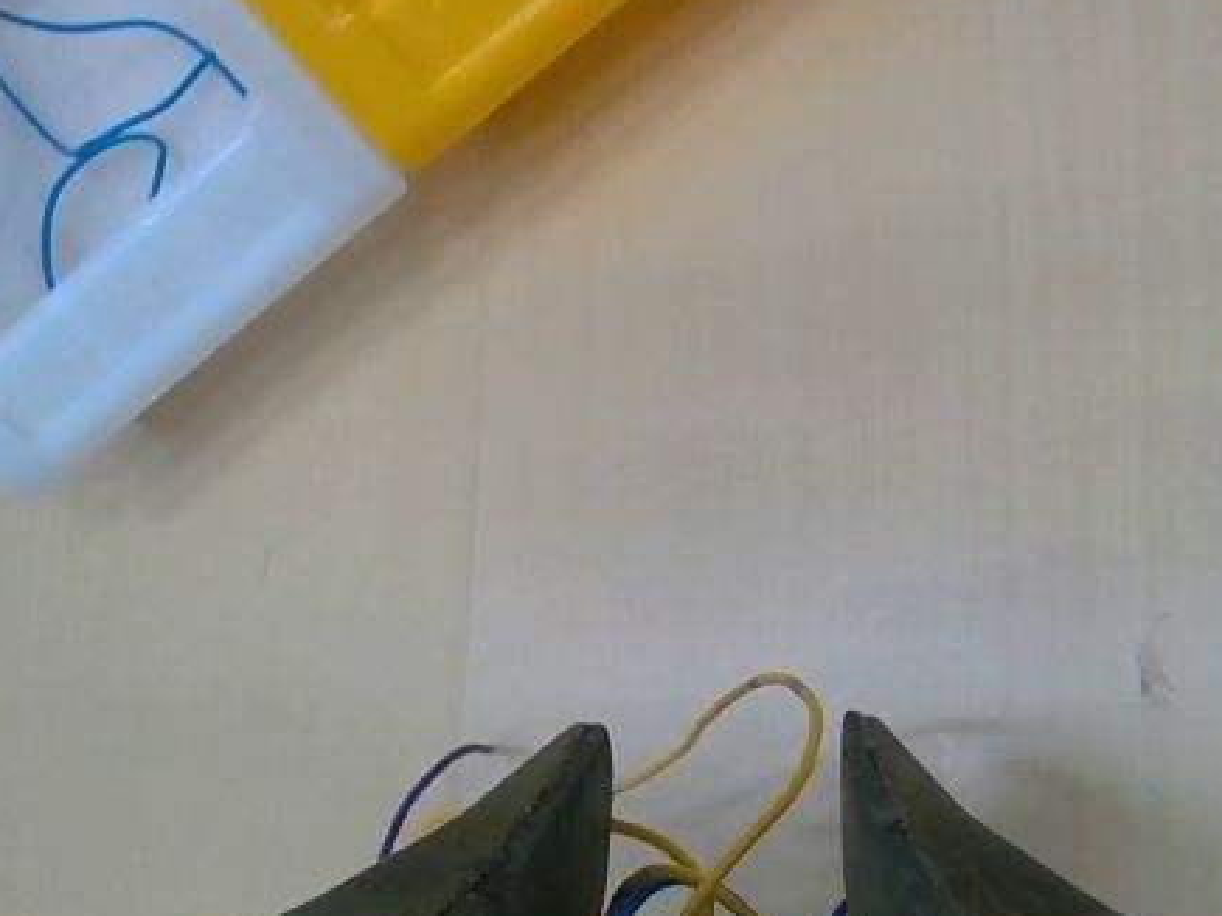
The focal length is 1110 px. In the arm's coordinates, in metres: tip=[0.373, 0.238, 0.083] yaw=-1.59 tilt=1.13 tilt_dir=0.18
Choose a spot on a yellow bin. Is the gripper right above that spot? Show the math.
Yellow bin: at (417, 23)
Where the gripper would land: (861, 776)
Error right in the image ≈ -0.065 m
Error up in the image ≈ 0.139 m
Image right, in the arm's axes = (cos(yaw), sin(yaw)) = (cos(-1.59), sin(-1.59)) = (-0.019, -1.000)
Image up, in the arm's axes = (-sin(yaw), cos(yaw)) = (1.000, -0.019)
Move = error right × image right + error up × image up = -0.065 × (-0.019, -1.000) + 0.139 × (1.000, -0.019) = (0.140, 0.062) m
Goal = tip + move = (0.373, 0.238) + (0.140, 0.062) = (0.513, 0.300) m
Distance to move = √(0.140² + 0.062²) = 0.153 m
Lined up (within 0.02 m)? 0.153 ≥ 0.02, so no
